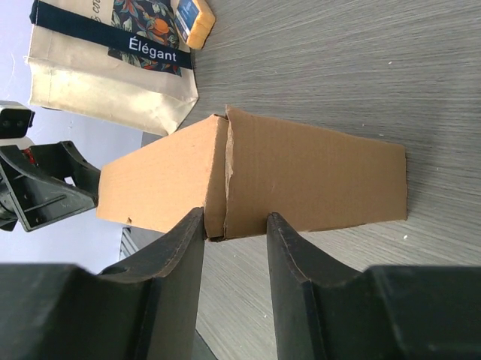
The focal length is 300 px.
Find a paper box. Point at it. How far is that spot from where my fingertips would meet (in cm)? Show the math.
Where the fingertips would meet: pixel (236, 215), depth ~ 14.9 cm
Paper box: pixel (243, 165), depth ~ 14.0 cm
Forward = object depth - fingertip depth = 14.0 - 14.9 = -0.9 cm
Right of the fingertips ~ 0.4 cm
Down from the fingertips ~ -2.5 cm
Total distance = sqrt(forward**2 + right**2 + down**2) = sqrt((-0.9)**2 + 0.4**2 + (-2.5)**2) = 2.7 cm
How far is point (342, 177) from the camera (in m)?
0.182
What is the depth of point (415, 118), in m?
0.240
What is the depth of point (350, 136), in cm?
18.9
